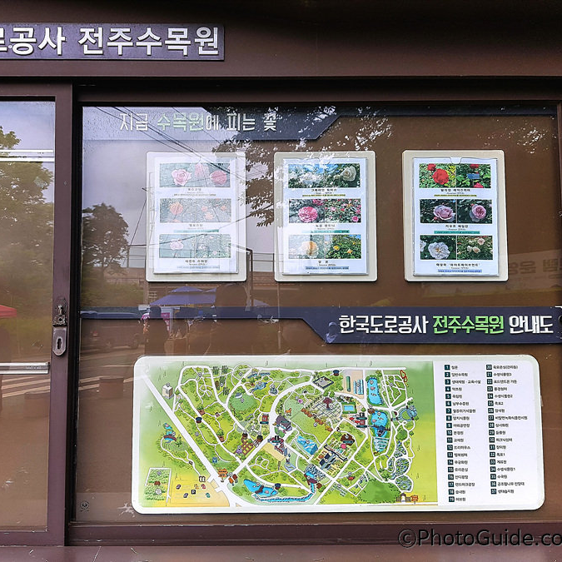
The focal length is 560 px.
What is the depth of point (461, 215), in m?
1.43
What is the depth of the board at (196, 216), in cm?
143.3
